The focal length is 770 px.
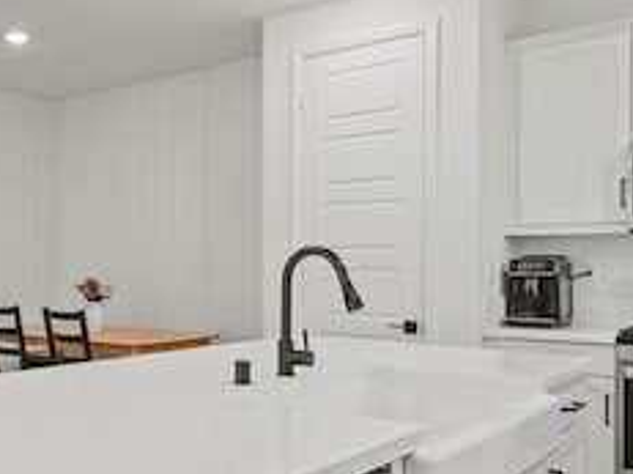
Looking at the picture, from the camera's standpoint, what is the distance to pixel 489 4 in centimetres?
409

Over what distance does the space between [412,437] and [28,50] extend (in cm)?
452

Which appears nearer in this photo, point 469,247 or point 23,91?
point 469,247

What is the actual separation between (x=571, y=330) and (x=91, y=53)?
3.43 meters

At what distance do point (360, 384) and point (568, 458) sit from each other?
0.71 meters

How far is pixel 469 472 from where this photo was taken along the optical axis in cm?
153

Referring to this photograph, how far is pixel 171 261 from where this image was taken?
232 inches

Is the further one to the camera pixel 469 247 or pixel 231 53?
pixel 231 53

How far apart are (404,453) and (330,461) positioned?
25cm

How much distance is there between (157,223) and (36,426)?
472 cm

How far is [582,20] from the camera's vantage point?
177 inches

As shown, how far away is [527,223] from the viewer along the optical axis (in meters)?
4.28

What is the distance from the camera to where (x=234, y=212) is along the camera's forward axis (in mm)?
5582

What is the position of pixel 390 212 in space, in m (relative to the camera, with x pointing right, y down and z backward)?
(0.34, -0.12, -4.19)

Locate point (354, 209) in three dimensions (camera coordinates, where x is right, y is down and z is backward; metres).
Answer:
(0.17, -0.14, -4.28)

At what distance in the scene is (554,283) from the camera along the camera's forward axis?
409cm

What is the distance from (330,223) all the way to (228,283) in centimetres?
148

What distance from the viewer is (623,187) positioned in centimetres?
402

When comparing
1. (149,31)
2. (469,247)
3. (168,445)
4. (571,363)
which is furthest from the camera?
(149,31)

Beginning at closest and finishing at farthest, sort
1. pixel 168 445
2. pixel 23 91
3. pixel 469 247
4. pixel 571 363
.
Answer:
pixel 168 445 < pixel 571 363 < pixel 469 247 < pixel 23 91

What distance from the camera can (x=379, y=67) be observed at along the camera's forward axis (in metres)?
4.25

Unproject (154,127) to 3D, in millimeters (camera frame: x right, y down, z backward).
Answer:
(-1299, -862, -6003)

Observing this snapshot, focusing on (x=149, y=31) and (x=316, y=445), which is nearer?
(x=316, y=445)
